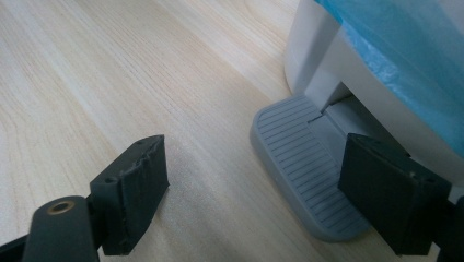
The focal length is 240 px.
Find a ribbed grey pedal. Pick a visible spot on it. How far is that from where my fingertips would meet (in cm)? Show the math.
Where the fingertips would meet: at (250, 144), depth ≈ 11.2 cm
Ribbed grey pedal: at (299, 140), depth ≈ 11.6 cm
Ahead = object depth − fingertip depth = 11.6 − 11.2 = 0.4 cm
Right of the fingertips ≈ 2.4 cm
Down from the fingertips ≈ -0.2 cm
Distance = √(ahead² + right² + down²) = √(0.4² + 2.4² + (-0.2)²) = 2.4 cm
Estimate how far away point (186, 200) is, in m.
0.105
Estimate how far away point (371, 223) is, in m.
0.075
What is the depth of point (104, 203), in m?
0.060
